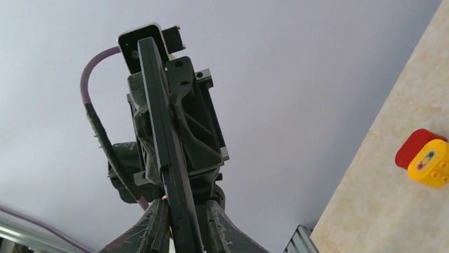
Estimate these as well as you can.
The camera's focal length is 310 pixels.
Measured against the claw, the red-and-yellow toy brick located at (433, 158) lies right.
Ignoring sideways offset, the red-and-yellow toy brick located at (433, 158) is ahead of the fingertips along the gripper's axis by 18.1 cm.
